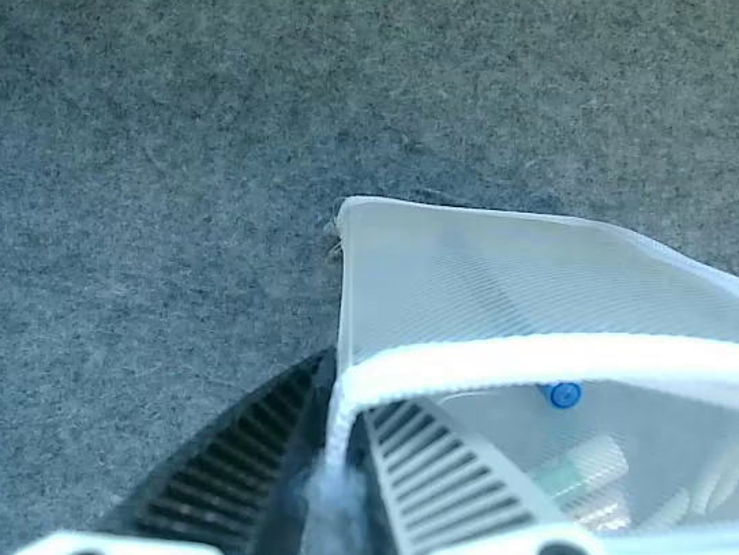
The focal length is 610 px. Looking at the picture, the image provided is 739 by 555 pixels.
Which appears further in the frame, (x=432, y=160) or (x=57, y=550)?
(x=432, y=160)

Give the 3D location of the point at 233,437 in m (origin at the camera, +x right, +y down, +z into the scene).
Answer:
(-0.023, 0.027, 0.105)

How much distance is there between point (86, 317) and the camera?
294 mm

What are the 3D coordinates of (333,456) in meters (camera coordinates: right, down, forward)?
(-0.006, 0.032, 0.109)

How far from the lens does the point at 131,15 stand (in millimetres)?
307

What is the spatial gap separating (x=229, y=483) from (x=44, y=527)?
0.802 ft

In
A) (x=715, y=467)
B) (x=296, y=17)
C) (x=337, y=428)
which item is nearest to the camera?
(x=337, y=428)

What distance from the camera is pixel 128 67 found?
30.5 centimetres

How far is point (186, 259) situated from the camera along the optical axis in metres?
0.30

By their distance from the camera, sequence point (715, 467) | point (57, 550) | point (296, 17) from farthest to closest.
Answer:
1. point (296, 17)
2. point (715, 467)
3. point (57, 550)

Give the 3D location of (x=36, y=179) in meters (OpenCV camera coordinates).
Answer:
(-0.164, -0.048, 0.300)

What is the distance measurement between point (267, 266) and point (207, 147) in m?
0.07

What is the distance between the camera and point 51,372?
0.29 meters

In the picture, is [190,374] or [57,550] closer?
[57,550]

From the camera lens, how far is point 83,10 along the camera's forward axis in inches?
12.08

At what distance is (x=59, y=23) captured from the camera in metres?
0.31

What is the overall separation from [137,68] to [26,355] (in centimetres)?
14.9

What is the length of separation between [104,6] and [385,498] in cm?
30.5

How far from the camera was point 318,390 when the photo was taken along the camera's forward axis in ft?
0.40

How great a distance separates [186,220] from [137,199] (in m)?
0.03

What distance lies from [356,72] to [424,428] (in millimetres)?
239

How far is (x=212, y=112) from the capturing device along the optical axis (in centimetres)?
30.4
